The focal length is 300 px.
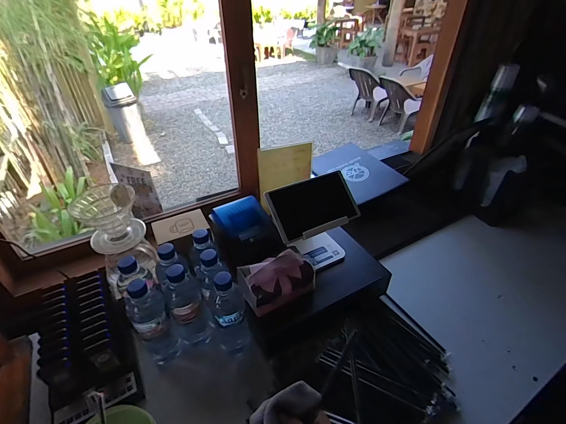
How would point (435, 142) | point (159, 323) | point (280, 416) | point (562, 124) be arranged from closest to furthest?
point (280, 416) → point (159, 323) → point (562, 124) → point (435, 142)

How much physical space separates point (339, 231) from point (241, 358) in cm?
38.6

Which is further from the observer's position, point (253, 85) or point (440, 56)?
point (440, 56)

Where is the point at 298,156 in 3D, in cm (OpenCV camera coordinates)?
(4.0, -14.6, 79.8)

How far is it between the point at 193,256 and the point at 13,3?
2.414 metres

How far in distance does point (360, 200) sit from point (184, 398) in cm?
73.5

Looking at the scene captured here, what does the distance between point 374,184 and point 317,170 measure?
21.1 cm

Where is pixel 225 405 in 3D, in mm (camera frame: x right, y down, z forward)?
(-108, 362, 566)

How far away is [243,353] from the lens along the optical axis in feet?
2.119

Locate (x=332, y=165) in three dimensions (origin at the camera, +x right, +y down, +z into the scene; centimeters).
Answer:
(18.1, -16.9, 109.8)

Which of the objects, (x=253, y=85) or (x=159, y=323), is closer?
(x=159, y=323)

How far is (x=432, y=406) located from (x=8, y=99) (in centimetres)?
294.1

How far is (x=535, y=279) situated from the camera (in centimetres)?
108.0

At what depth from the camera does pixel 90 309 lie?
0.613 meters

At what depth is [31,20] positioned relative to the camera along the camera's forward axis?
195.2 centimetres

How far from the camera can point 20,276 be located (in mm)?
722

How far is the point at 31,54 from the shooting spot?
206.0cm

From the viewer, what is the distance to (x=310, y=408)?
439 mm

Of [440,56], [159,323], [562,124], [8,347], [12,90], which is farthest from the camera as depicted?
[12,90]

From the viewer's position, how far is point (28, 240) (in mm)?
2156

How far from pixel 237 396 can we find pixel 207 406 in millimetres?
58

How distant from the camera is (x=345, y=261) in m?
0.744

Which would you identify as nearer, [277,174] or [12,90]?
[277,174]
